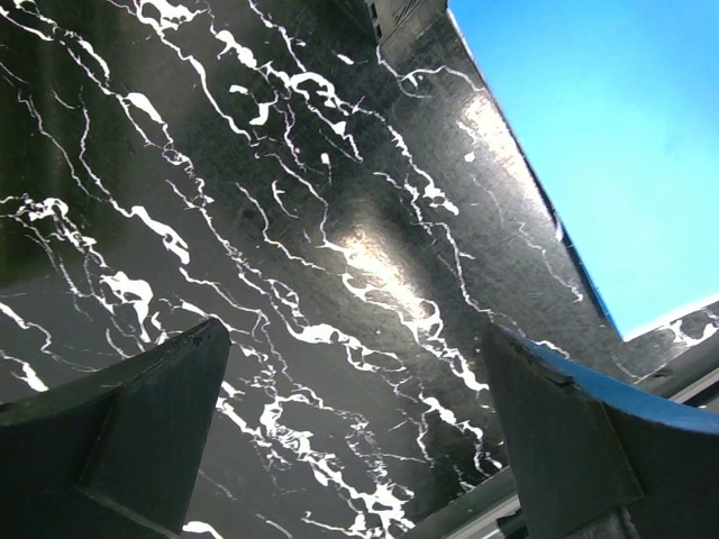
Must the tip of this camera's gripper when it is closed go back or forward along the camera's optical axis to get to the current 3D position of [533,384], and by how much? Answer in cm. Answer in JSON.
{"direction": "back", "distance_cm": 4.3}

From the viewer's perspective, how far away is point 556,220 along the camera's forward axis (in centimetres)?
27.6

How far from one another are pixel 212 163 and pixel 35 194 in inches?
5.30

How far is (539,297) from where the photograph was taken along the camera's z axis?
291 millimetres

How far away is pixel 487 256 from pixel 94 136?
0.27 metres

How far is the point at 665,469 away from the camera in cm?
6.1

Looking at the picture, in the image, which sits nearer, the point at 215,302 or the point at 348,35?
the point at 348,35

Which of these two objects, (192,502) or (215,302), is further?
(192,502)

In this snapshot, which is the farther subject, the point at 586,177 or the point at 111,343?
the point at 111,343

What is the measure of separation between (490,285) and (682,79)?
15.7 cm

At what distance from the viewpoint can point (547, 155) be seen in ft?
0.85

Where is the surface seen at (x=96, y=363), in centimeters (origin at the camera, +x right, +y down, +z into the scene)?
(-20.8, 7.1, 34.1)

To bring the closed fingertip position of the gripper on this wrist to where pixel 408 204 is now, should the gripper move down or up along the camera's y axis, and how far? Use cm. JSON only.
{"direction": "up", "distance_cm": 6.4}

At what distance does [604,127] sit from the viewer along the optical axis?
0.823ft

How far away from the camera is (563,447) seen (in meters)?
0.09

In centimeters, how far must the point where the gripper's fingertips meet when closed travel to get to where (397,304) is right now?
15.6

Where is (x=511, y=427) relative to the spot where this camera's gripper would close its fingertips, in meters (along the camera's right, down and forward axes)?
(0.044, 0.023, -0.028)

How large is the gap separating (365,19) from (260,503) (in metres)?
0.37

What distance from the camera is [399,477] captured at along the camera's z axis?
1.130ft

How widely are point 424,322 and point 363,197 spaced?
0.315 ft

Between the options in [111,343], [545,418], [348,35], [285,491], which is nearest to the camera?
[545,418]

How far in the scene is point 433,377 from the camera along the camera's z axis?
1.038 ft

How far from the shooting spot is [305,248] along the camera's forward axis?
0.976 feet

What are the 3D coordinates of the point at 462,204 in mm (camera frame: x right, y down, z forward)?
(64, -44, 279)

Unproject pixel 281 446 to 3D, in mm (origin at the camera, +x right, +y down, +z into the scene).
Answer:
(-63, 137, 347)

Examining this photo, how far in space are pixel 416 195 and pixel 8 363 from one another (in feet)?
1.15

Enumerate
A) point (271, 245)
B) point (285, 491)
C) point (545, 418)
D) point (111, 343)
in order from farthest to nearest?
1. point (285, 491)
2. point (111, 343)
3. point (271, 245)
4. point (545, 418)
